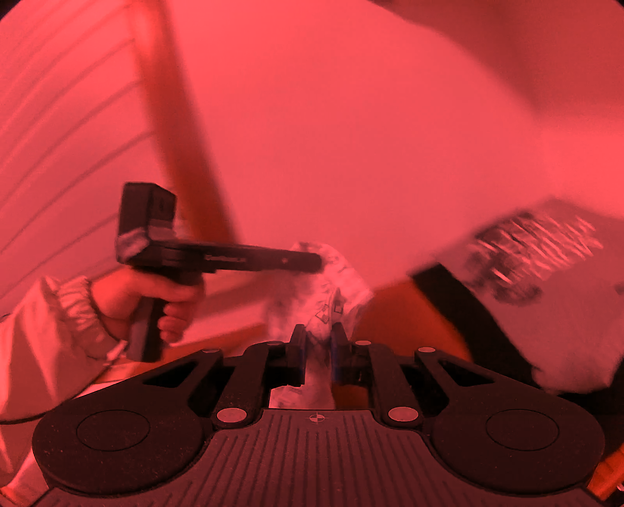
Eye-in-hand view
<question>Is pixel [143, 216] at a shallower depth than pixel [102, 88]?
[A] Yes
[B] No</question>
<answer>[A] Yes</answer>
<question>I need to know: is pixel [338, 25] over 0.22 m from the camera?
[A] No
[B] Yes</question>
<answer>[B] Yes</answer>
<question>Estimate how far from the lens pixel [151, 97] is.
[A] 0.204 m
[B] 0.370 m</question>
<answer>[B] 0.370 m</answer>
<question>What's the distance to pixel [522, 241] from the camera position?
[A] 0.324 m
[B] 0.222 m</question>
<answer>[A] 0.324 m</answer>
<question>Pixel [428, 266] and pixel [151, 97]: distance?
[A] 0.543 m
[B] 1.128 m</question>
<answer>[A] 0.543 m</answer>
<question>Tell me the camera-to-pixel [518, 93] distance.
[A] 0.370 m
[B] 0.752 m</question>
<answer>[A] 0.370 m</answer>
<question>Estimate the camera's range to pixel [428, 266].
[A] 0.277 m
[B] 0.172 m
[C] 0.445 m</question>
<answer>[C] 0.445 m</answer>
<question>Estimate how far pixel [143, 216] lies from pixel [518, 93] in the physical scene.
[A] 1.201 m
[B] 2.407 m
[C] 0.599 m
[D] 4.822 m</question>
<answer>[C] 0.599 m</answer>
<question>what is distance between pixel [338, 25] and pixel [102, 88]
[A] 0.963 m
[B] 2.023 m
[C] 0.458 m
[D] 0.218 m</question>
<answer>[C] 0.458 m</answer>
